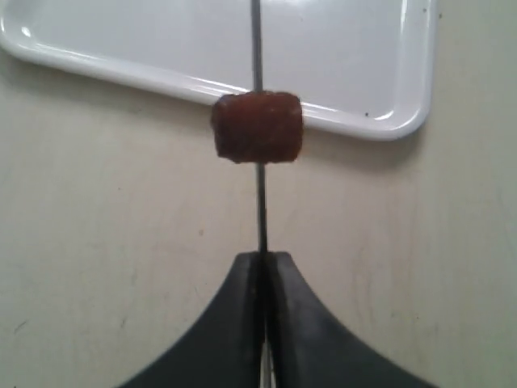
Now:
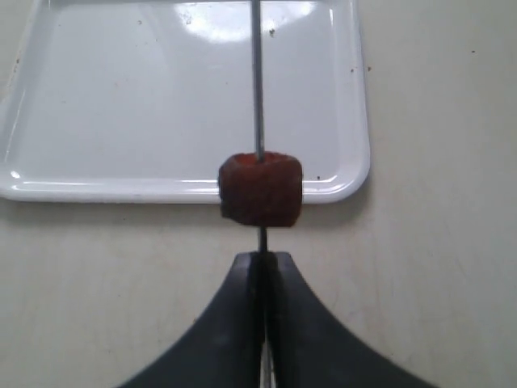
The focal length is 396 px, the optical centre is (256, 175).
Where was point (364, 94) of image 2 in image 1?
[435, 37]
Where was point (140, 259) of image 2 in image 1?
[151, 155]
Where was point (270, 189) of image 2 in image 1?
moved
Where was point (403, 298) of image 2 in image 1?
[439, 259]
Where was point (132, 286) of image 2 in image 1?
[135, 181]
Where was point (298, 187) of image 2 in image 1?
moved
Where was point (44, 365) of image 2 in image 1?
[15, 244]
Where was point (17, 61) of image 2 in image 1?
out of view
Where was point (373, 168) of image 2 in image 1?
[430, 117]
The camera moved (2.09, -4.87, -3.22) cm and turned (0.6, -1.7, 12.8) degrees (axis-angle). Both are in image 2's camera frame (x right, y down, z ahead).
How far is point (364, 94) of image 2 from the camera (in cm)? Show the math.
In image 1: (435, 37)
Lens distortion: small
With the camera's turn undone = (435, 37) rotated by (-0.6, 1.7, -12.8) degrees = (413, 2)
Parallax in y = 2 − 94 = -92 px
Pixels from centre = 2 − 175 = -173 px
Depth = (focal length × move down − pixels from centre × move ahead) / parallax = (396 × (-4.87) − (-173) × (-3.22)) / (-92) = (-1928.52 − 557.06) / (-92) = -2485.58 / (-92) = 27.0 cm
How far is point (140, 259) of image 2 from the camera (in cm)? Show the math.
In image 1: (151, 155)
Lens distortion: small
With the camera's turn undone = (151, 155) rotated by (-0.6, 1.7, -12.8) degrees = (162, 182)
Parallax in y = 182 − 259 = -77 px
Pixels from centre = 182 − 175 = 7 px
Depth = (focal length × move down − pixels from centre × move ahead) / parallax = (396 × (-4.87) − 7 × (-3.22)) / (-77) = (-1928.52 − (-22.54)) / (-77) = -1905.98 / (-77) = 24.8 cm
